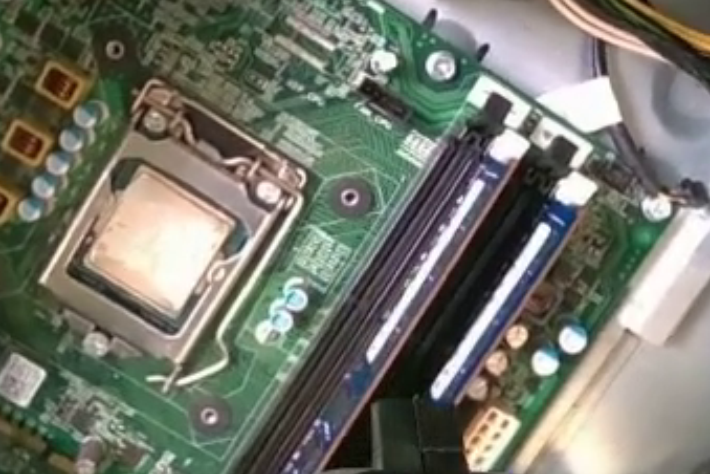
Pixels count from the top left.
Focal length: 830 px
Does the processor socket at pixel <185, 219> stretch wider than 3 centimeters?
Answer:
Yes
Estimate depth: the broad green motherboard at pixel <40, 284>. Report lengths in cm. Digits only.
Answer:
23.0
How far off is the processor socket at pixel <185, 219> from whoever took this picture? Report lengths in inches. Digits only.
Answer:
8.8
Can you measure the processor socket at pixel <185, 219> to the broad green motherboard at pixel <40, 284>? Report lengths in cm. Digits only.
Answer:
4.6
